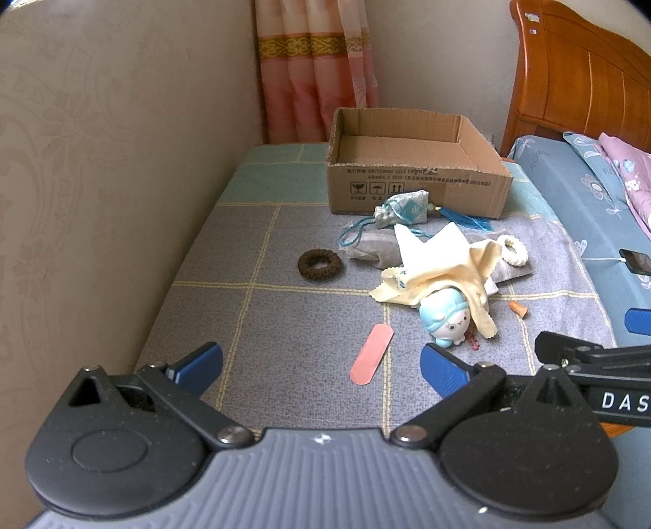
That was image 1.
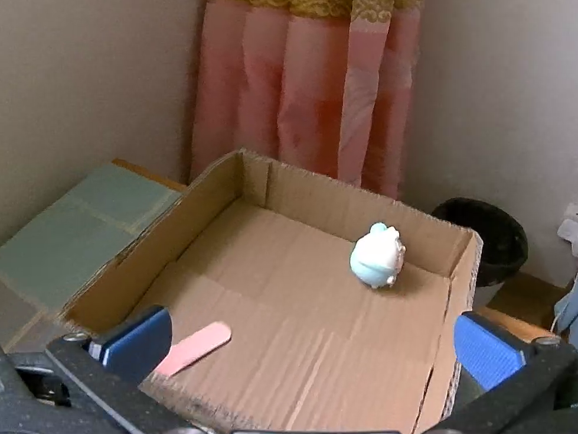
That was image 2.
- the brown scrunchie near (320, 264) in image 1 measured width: 49 mm
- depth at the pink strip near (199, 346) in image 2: 320 mm
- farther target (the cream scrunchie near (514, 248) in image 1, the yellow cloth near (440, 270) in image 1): the cream scrunchie
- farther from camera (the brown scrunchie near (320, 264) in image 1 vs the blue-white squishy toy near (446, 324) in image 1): the brown scrunchie
